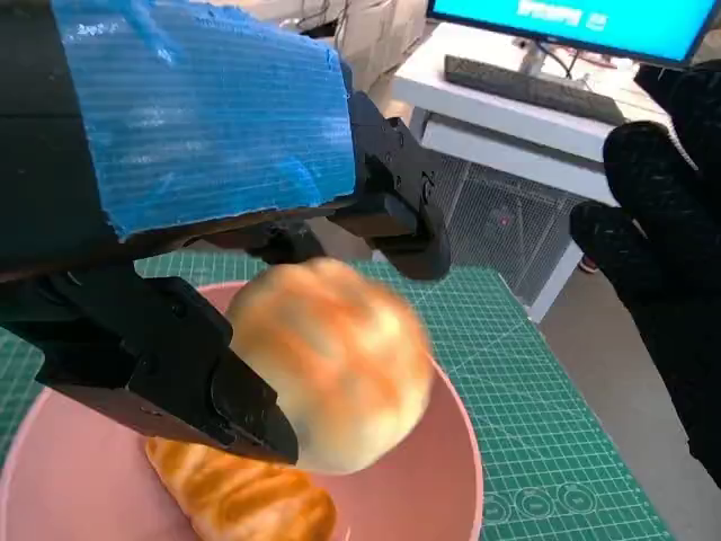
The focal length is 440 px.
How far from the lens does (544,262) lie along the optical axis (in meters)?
1.194

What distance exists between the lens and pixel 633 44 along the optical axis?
37.73 inches

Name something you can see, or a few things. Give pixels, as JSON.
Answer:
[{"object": "round bread roll", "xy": [332, 361]}]

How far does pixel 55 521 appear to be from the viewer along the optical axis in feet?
0.549

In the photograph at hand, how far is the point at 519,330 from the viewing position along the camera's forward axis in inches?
17.20

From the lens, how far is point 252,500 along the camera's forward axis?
20.0cm

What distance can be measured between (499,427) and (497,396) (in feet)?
0.102

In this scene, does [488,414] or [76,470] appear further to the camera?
[488,414]

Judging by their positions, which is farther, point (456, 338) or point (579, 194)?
point (579, 194)

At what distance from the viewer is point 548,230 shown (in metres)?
1.142

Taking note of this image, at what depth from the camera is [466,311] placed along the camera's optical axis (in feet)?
1.455

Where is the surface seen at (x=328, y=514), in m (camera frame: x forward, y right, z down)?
(0.215, -0.015, 0.118)

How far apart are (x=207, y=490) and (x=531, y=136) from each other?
96.1 centimetres

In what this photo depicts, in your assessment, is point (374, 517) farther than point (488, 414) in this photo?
No

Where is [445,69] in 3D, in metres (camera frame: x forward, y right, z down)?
(1.011, 0.199, -0.469)

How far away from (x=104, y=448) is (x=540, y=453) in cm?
28.6

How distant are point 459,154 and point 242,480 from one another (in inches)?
37.35

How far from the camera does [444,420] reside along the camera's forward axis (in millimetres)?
235
